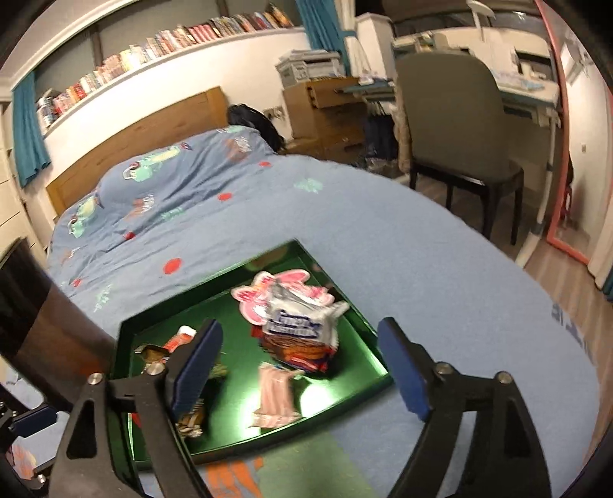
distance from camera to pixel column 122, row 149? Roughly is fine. ~116 centimeters
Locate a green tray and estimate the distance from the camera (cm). column 153, row 322, 29 centimeters
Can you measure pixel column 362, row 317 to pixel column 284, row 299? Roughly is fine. ~7 centimeters
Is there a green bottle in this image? Nope
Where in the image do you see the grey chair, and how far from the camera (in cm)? column 456, row 126, 56 centimeters
